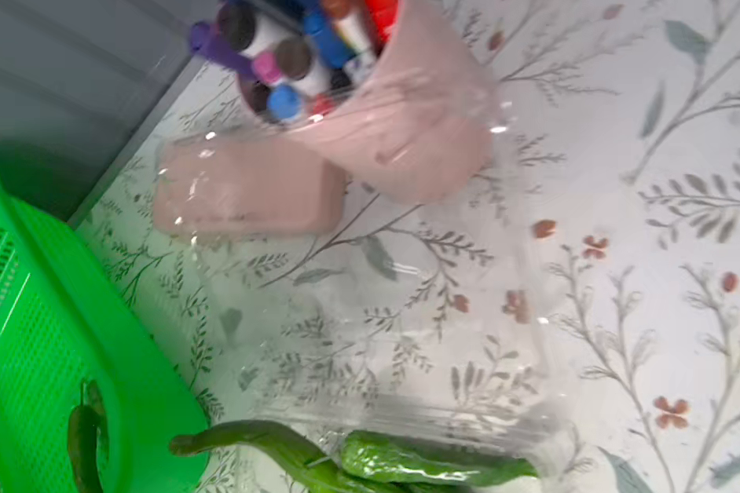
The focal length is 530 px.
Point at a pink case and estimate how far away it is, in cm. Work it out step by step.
Pixel: (237, 181)
Edges: (249, 131), (249, 234)
Apparent size = 234 - 131 = 103 px
Actual size: about 6.9 cm
Depth = focal length * actual size / apparent size = 530 * 6.9 / 103 = 35.5 cm
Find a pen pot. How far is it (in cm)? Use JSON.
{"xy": [410, 129], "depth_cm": 23.9}
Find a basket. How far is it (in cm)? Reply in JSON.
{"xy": [7, 326], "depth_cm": 54.6}
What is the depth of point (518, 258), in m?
0.281
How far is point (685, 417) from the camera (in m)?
0.228
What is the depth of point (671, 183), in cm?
24.8
